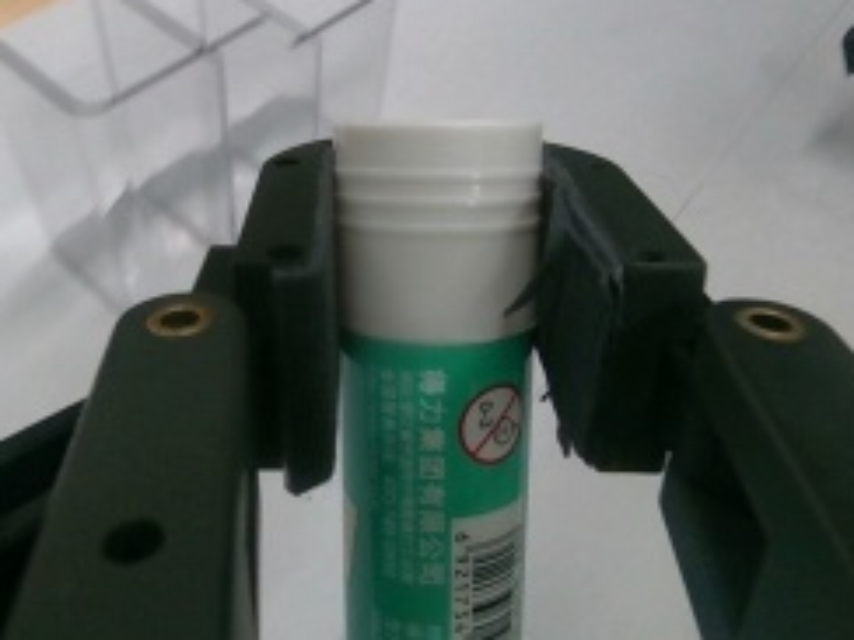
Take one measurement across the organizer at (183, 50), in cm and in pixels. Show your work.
Physical size ≈ 13.3 cm
Edge pixels: (22, 165), (394, 10)
Size in pixels = √((394 - 22)² + (165 - 10)²) = 403 px
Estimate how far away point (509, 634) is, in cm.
9.0
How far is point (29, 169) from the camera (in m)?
0.239
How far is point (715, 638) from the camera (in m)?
0.069
